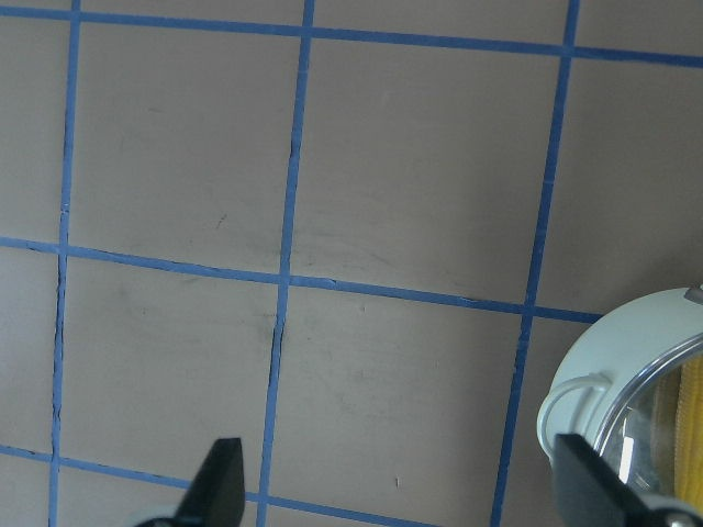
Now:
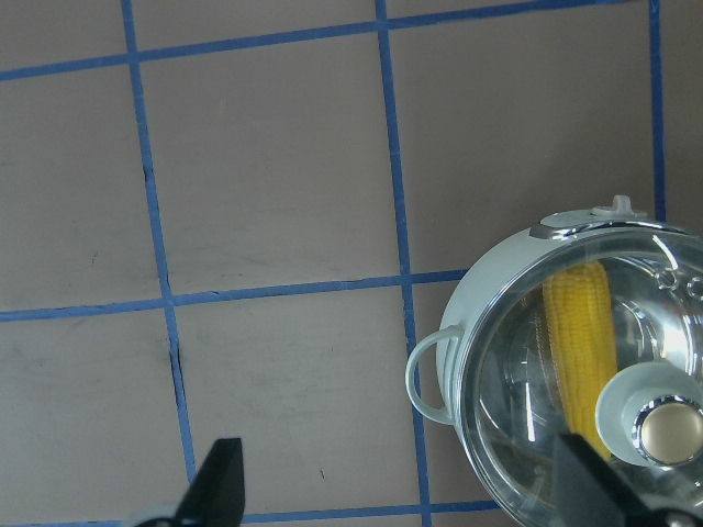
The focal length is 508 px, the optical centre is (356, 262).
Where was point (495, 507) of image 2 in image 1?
out of view
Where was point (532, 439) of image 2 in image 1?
hidden
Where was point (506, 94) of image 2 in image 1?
[678, 147]
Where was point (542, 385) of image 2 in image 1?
[646, 446]
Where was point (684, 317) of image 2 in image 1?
out of view
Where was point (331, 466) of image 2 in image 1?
[407, 476]
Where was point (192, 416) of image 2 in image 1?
[281, 396]
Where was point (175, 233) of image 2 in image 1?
[307, 214]
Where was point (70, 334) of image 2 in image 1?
[180, 290]
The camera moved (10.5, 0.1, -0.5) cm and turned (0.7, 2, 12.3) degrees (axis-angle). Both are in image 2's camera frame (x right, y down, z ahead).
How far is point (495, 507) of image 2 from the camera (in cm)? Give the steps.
Same point in image 1: out of view, so can't triangulate
Estimated depth: about 51.3 cm
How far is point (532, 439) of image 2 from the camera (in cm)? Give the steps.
Same point in image 1: hidden, so can't triangulate
Estimated depth: about 44.8 cm
